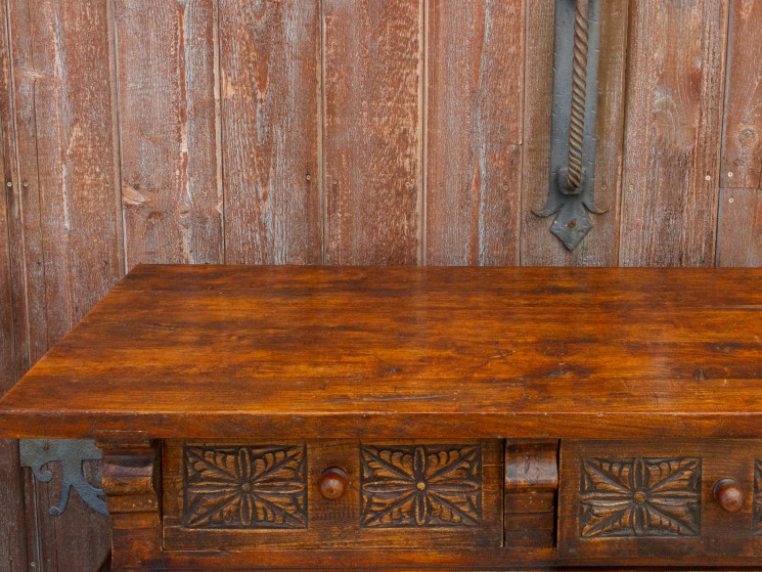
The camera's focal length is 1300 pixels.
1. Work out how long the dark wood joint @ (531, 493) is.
approximately 14.8cm
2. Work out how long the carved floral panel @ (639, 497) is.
approximately 16.7cm
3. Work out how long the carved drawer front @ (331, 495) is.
approximately 46.2cm
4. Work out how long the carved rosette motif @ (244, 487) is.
approximately 16.9cm
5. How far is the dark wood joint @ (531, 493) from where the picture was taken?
approximately 179.8cm
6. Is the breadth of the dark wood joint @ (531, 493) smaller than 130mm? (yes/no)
yes
